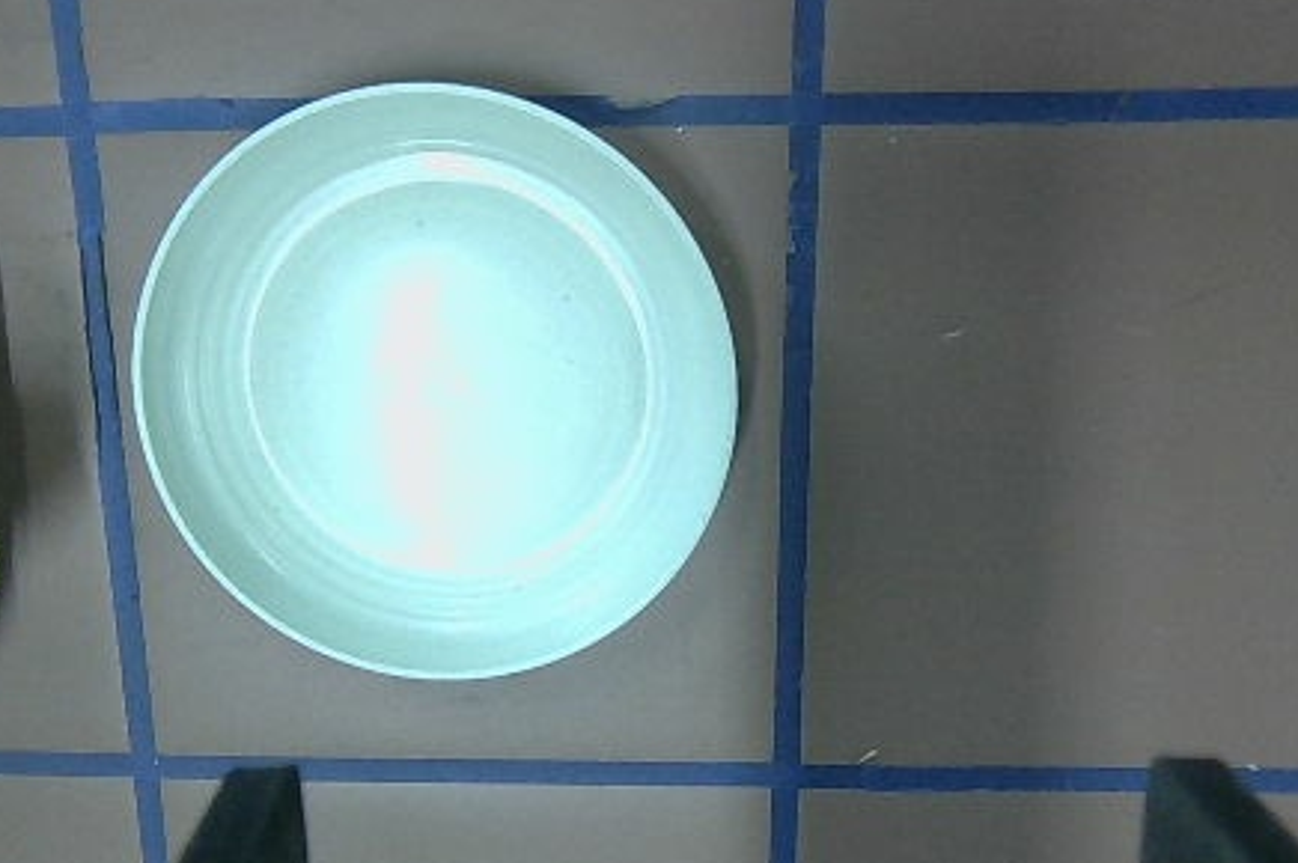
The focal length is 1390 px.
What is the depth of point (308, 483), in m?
0.481
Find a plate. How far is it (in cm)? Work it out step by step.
Pixel: (436, 367)
Edges: (135, 380), (733, 380)
Apparent size = 733 - 135 = 598 px
True size ≈ 19.5 cm
Depth = focal length * true size / apparent size = 1390 * 19.5 / 598 = 45.3 cm
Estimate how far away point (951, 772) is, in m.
0.505
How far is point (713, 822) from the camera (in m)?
0.515
